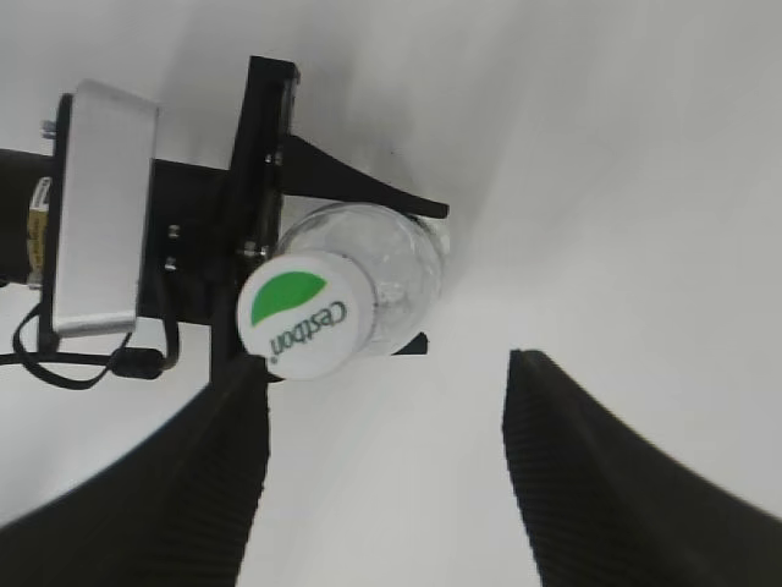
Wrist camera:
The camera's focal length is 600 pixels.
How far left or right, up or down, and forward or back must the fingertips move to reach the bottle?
Left by 0.8 cm, up by 1.5 cm, forward by 2.0 cm.

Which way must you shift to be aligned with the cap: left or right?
Left.

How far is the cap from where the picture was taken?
Approx. 13.4 cm.

